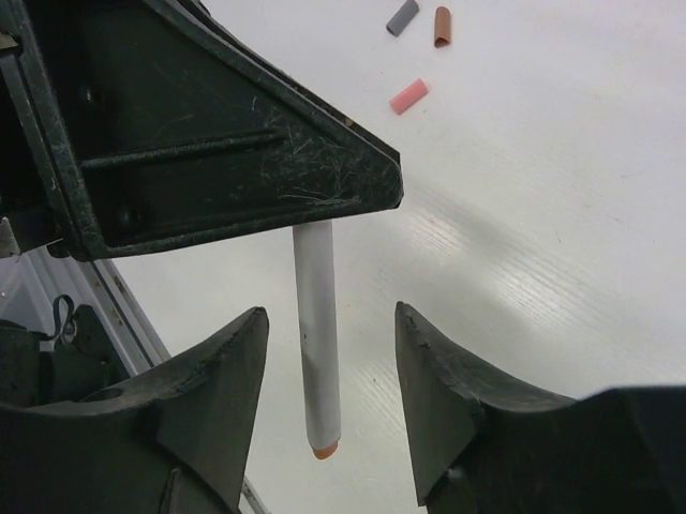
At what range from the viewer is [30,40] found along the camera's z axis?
3.51 inches

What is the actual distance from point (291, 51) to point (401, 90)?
0.145m

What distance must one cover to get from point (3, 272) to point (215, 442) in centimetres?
70.3

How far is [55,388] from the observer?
1.253 feet

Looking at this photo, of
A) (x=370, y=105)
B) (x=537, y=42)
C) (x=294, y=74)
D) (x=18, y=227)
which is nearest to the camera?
(x=18, y=227)

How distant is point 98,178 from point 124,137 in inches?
0.49

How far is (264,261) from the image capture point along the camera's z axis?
0.373 meters

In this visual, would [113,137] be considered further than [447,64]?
No

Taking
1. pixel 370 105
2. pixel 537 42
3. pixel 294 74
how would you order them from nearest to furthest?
pixel 537 42, pixel 370 105, pixel 294 74

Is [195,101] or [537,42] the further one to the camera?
[537,42]

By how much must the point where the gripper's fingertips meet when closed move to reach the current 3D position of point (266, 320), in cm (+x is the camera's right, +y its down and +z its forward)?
(-2.2, 0.2, -0.2)

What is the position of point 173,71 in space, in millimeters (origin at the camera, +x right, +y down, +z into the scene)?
(-42, -46, 102)

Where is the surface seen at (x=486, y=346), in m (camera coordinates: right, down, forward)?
(0.089, 0.054, 0.266)

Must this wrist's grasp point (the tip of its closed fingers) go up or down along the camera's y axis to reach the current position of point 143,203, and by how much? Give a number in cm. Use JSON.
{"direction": "up", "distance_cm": 3.4}

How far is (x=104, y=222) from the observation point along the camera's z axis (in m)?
0.104

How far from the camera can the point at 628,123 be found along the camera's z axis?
0.840 feet

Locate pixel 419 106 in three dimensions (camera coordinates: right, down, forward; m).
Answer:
(0.059, -0.121, 0.333)

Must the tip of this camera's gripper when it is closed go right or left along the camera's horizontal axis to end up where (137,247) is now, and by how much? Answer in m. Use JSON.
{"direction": "left", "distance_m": 0.047}

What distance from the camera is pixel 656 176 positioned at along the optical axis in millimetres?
242

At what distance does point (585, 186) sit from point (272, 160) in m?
0.226

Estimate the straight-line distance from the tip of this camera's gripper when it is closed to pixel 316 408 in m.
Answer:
0.033

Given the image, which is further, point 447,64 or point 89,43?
point 447,64

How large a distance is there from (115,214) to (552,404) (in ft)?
0.346

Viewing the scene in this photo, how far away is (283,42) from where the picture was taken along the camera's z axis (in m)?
0.432

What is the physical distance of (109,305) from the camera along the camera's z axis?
464 millimetres

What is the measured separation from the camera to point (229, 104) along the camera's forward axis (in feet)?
0.344

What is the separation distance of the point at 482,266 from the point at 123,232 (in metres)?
0.226
